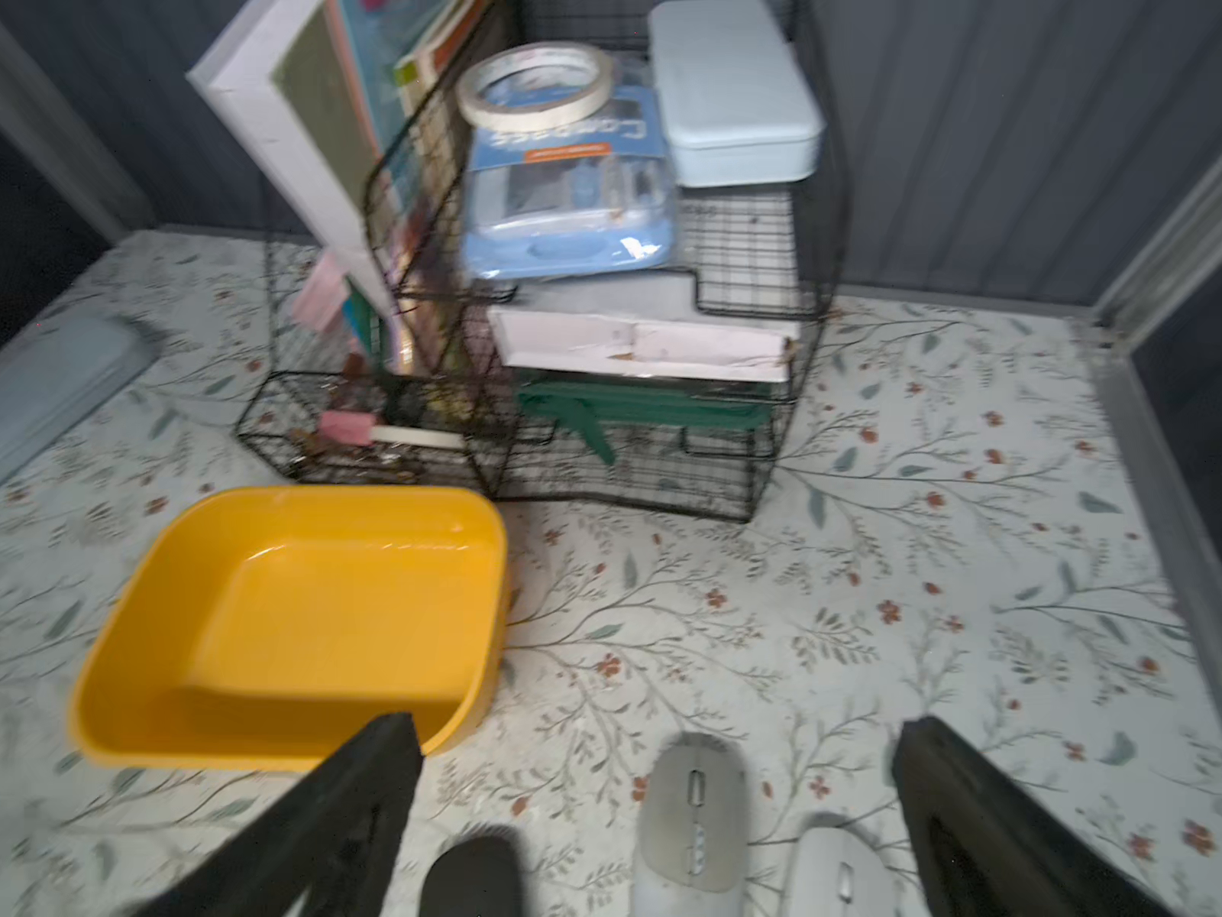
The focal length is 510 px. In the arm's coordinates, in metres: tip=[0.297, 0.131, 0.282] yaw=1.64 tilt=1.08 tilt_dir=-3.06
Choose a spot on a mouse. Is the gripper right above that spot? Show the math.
Mouse: at (691, 819)
Where the gripper would land: (674, 810)
Error right in the image ~ 0.010 m
Error up in the image ~ -0.005 m
Image right, in the arm's axes = (cos(yaw), sin(yaw)) = (cos(1.64), sin(1.64)) = (-0.069, 0.998)
Image up, in the arm's axes = (-sin(yaw), cos(yaw)) = (-0.998, -0.069)
Move = error right * image right + error up * image up = 0.010 * (-0.069, 0.998) + (-0.005) * (-0.998, -0.069) = (0.004, 0.010) m
New position = tip + move = (0.297, 0.131) + (0.004, 0.010) = (0.301, 0.141) m
Distance to move = sqrt(0.004**2 + 0.010**2) = 0.011 m
Lined up (within 0.02 m)? 0.011 < 0.02, so yes
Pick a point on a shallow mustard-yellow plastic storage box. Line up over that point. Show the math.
Shallow mustard-yellow plastic storage box: at (309, 609)
Where the gripper would land: (674, 810)
Error right in the image ~ -0.274 m
Error up in the image ~ 0.116 m
Image right, in the arm's axes = (cos(yaw), sin(yaw)) = (cos(1.64), sin(1.64)) = (-0.069, 0.998)
Image up, in the arm's axes = (-sin(yaw), cos(yaw)) = (-0.998, -0.069)
Move = error right * image right + error up * image up = -0.274 * (-0.069, 0.998) + 0.116 * (-0.998, -0.069) = (-0.097, -0.281) m
New position = tip + move = (0.297, 0.131) + (-0.097, -0.281) = (0.200, -0.150) m
Distance to move = sqrt((-0.097)**2 + (-0.281)**2) = 0.297 m
Lined up already (within 0.02 m)? 0.297 >= 0.02, so no
